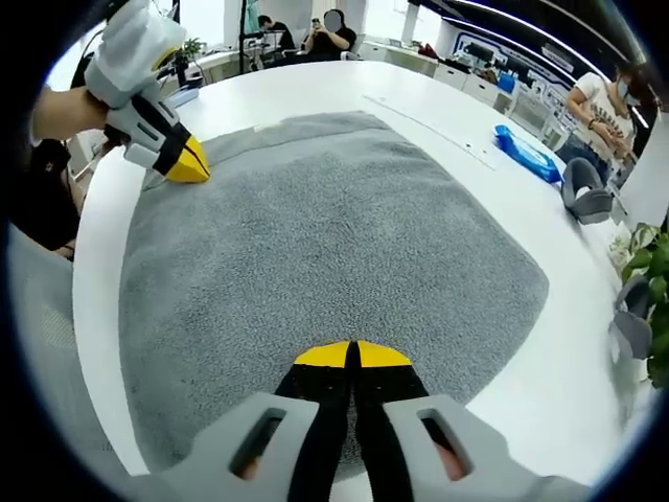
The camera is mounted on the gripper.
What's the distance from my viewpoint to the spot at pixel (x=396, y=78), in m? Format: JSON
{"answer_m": 0.555}
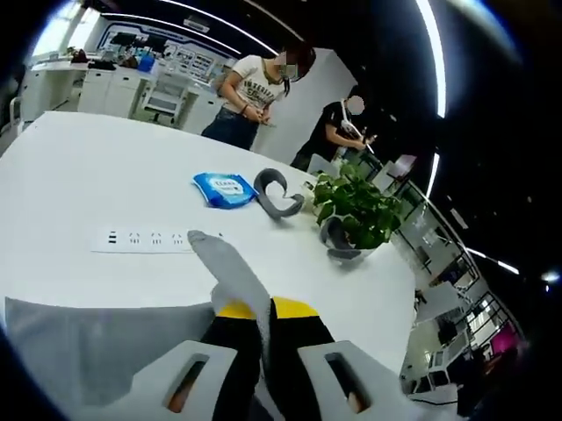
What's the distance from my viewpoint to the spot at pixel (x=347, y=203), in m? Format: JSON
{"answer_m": 0.616}
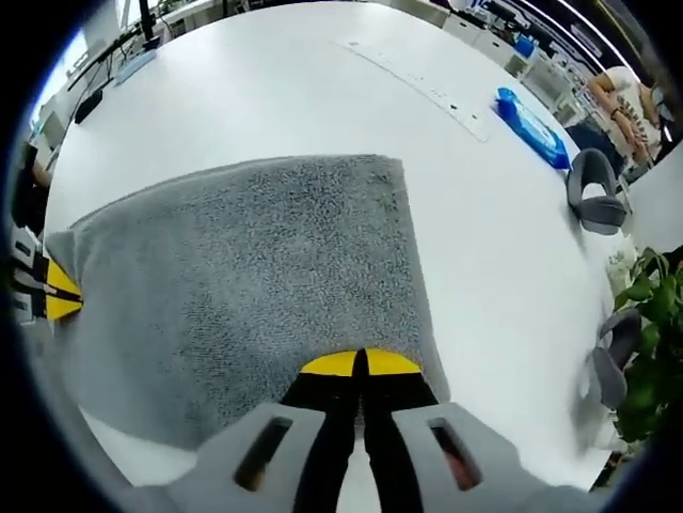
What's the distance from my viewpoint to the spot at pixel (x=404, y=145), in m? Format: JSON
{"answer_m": 0.183}
